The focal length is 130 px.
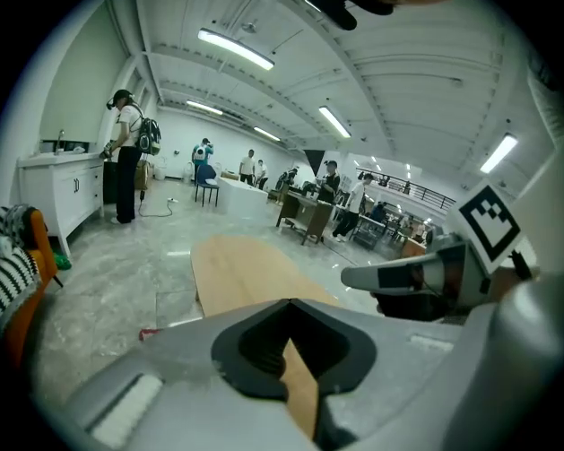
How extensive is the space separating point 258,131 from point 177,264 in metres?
5.067

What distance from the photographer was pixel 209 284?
0.400 meters

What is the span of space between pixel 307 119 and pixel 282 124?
1.147m

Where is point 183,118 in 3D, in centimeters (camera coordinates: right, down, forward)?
(-319.2, -347.2, 317.4)

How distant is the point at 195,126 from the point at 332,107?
418.3 cm

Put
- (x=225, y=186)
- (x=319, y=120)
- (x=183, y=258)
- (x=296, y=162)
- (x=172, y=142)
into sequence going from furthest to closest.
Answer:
(x=296, y=162)
(x=172, y=142)
(x=319, y=120)
(x=225, y=186)
(x=183, y=258)

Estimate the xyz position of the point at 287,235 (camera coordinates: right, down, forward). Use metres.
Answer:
(0.092, 0.169, 2.302)

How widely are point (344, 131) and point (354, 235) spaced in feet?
8.503

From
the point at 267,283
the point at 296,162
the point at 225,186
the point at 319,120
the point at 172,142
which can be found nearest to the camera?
the point at 267,283

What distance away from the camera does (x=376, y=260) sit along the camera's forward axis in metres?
2.501

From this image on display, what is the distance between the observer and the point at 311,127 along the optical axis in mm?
3151

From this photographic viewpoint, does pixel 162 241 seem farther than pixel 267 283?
Yes

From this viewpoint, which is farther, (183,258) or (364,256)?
(364,256)

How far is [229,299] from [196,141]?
529.5 centimetres

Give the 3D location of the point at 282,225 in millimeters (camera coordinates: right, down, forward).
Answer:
(18, 0, 2719)

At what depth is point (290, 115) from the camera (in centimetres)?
304.0

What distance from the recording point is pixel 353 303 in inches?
44.16

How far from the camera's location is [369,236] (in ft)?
10.221

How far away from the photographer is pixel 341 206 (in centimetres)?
353.1

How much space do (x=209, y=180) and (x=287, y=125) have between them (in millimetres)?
3017

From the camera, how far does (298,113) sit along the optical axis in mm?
2677

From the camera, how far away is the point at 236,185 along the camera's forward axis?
238.0cm

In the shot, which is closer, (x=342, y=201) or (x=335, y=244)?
(x=335, y=244)
